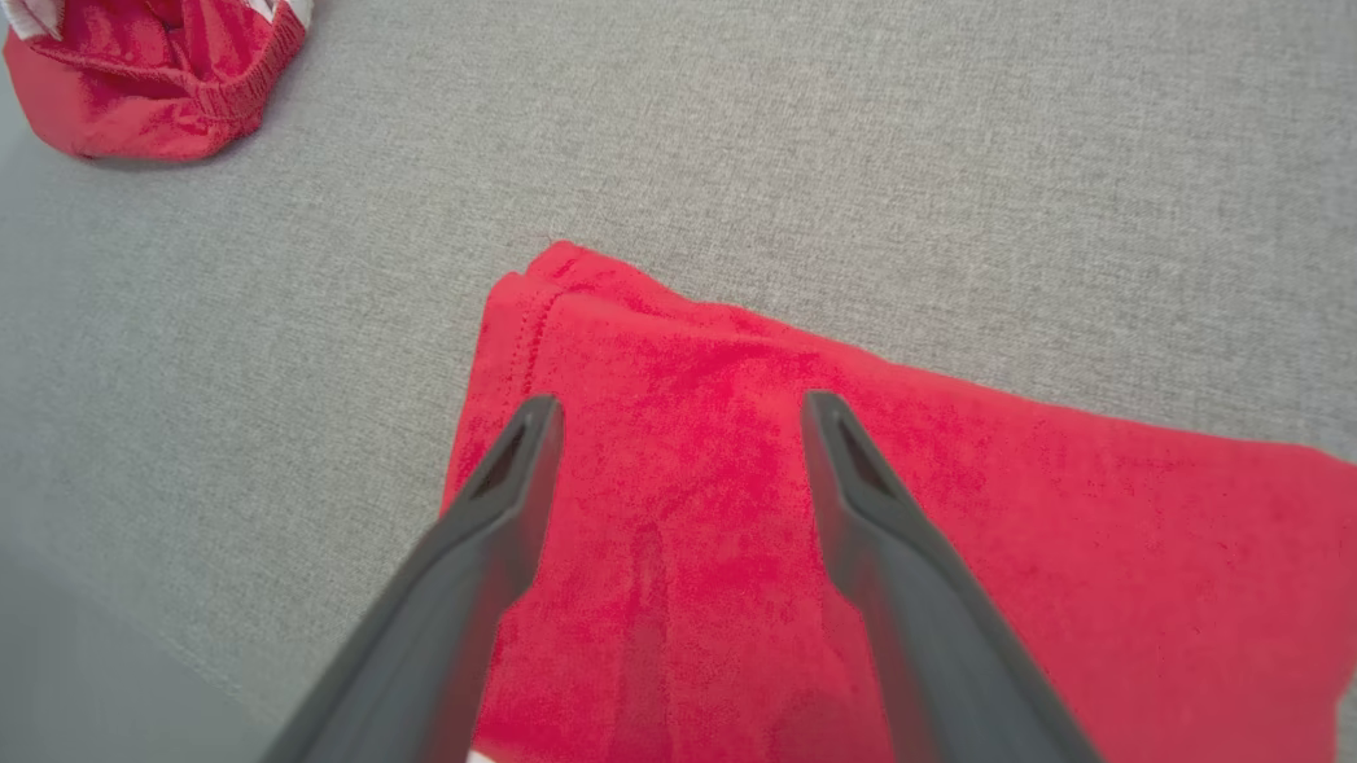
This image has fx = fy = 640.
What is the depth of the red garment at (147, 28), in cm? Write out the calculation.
Real span ≈ 14.6 cm
Edge pixels: (9, 28), (306, 28)
Apparent span = 306 - 9 = 297 px
Depth = focal length · real span / apparent span = 640 · 14.6 / 297 = 31.5 cm
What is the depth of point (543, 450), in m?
0.094
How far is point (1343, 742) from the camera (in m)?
0.130
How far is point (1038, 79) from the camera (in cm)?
20.5
